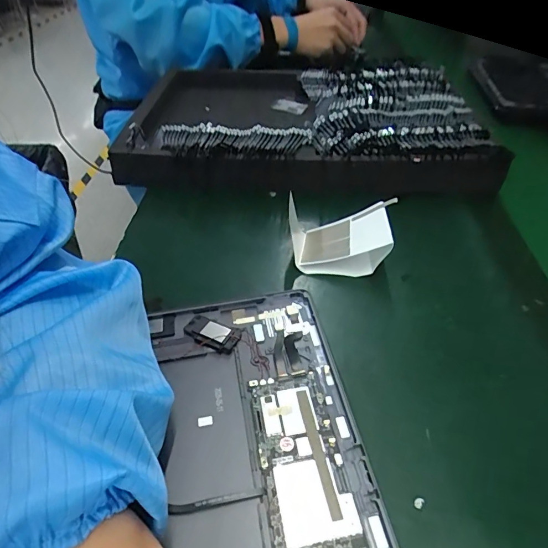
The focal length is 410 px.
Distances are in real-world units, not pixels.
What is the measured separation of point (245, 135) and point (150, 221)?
0.14 meters

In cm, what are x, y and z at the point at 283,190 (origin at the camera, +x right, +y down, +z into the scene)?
(1.1, -9.1, 44.0)

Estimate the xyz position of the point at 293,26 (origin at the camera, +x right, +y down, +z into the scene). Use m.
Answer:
(0.031, -0.402, 0.658)

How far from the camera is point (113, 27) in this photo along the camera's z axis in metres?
0.64

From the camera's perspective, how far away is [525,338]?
30.4 cm

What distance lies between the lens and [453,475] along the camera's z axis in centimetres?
23.9

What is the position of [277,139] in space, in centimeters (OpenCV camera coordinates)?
(0.3, -14.7, 44.4)

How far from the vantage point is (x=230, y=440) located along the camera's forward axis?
239 mm

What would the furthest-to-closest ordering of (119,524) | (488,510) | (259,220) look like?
(259,220), (488,510), (119,524)

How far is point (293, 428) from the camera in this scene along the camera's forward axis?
24.0 cm

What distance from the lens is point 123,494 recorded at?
15.8 cm

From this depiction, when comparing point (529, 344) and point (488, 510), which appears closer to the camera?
point (488, 510)

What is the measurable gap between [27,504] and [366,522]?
0.516ft

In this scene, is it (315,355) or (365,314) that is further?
(365,314)

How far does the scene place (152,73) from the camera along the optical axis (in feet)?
2.16

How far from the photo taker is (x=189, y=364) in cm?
28.0

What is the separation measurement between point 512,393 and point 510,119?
0.54m

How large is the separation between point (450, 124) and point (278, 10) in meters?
0.51

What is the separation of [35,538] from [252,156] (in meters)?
0.37

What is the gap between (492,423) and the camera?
258 mm

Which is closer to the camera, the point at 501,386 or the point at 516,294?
the point at 501,386

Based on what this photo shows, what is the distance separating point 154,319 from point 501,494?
9.79 inches

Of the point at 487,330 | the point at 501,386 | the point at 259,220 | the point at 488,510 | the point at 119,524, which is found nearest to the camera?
the point at 119,524
